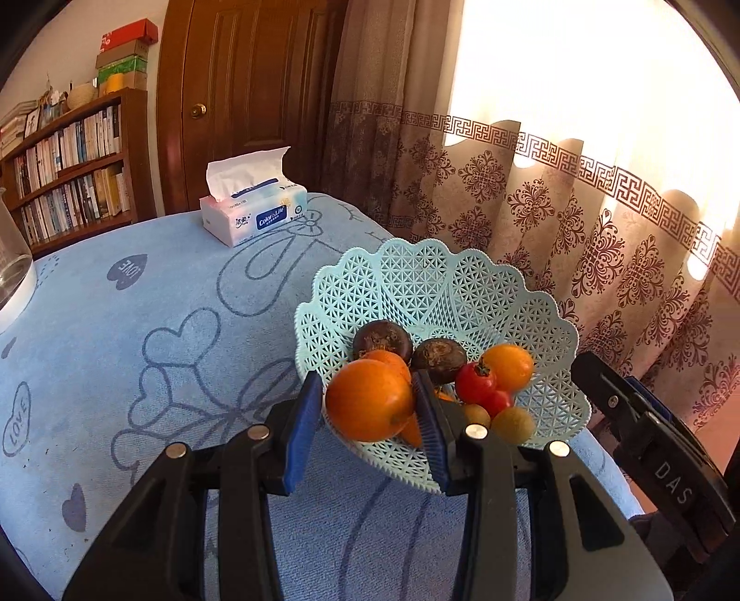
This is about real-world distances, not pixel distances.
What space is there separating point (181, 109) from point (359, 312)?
50.69 inches

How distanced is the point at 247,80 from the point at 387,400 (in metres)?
1.346

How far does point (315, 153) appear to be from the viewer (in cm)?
117.6

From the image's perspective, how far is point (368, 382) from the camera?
0.097 meters

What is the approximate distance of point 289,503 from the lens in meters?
0.127

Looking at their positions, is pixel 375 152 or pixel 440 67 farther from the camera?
pixel 375 152

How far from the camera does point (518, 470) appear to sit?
64mm

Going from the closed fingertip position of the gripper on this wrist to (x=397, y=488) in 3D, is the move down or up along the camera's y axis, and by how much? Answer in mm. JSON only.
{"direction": "down", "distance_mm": 74}

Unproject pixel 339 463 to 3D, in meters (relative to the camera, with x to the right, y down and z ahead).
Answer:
(-0.016, 0.095, 0.151)

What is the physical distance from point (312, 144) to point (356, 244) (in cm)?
107.5

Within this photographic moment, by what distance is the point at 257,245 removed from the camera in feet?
1.038

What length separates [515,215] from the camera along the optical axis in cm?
49.7

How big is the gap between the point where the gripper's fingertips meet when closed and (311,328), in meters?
0.062

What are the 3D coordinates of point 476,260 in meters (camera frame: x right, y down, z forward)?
(0.103, -0.042, 0.252)

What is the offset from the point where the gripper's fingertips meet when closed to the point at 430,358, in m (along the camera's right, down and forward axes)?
(0.044, 0.002, 0.061)

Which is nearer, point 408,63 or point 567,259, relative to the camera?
point 567,259

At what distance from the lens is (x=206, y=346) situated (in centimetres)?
19.9

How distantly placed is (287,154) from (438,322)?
3.958 feet

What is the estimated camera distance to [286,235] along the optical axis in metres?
0.345

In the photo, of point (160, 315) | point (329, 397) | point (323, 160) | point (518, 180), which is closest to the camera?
point (329, 397)

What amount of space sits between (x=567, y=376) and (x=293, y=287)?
0.827 ft

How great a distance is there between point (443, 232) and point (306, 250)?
53.5 centimetres

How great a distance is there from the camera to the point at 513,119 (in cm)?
51.9

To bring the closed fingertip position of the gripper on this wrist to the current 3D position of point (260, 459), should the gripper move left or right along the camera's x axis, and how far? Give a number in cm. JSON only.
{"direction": "left", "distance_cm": 3.0}

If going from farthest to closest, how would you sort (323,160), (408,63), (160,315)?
(323,160) → (408,63) → (160,315)

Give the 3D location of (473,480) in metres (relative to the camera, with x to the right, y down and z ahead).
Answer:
(0.029, 0.047, 0.062)

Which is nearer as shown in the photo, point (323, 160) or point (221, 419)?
point (221, 419)
